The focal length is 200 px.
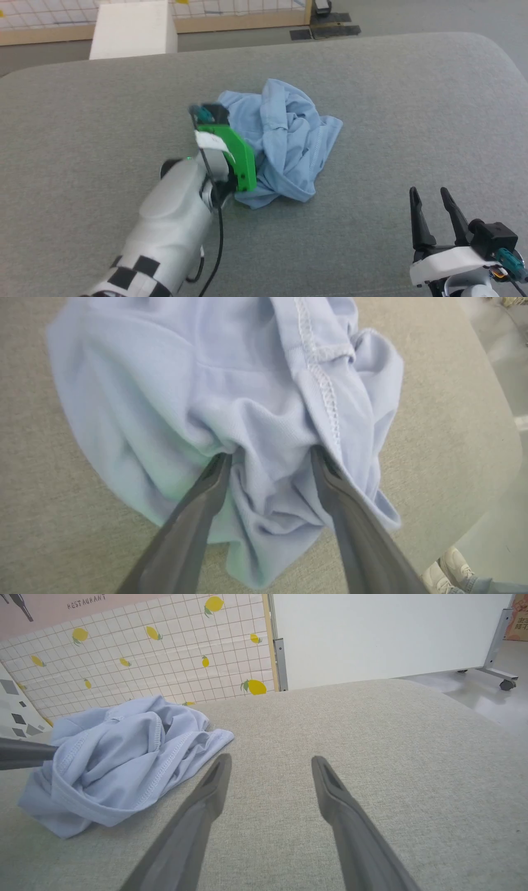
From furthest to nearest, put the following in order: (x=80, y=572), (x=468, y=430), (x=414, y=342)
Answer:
(x=468, y=430)
(x=414, y=342)
(x=80, y=572)

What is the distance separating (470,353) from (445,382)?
61 millimetres

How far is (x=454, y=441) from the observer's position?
29.2 cm

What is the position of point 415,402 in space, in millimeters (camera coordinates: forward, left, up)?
(268, -206, 46)

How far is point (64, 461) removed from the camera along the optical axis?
4.94 inches

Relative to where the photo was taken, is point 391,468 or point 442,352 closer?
point 391,468

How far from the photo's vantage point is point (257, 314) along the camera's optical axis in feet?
0.456

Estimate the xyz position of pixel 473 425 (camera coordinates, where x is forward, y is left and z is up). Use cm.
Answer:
(32.2, -35.3, 1.8)

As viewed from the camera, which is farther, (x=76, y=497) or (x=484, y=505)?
(x=484, y=505)

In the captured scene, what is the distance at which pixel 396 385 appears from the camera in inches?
5.65

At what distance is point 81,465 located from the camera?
0.128m

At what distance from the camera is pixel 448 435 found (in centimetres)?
28.8

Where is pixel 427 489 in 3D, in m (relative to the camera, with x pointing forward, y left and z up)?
(0.245, -0.205, -0.067)

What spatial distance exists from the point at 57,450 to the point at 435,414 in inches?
16.42

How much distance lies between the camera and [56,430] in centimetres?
12.7

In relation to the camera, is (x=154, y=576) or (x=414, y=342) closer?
(x=154, y=576)

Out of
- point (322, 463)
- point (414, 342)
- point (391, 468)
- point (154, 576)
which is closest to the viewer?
point (154, 576)

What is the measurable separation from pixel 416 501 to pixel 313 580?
16.0 cm

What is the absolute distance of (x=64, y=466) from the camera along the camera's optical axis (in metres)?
0.125

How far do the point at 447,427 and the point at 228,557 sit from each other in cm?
35.1

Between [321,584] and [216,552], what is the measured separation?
0.333ft

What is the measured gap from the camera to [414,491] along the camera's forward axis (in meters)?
0.237

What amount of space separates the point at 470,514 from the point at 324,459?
1.124 ft
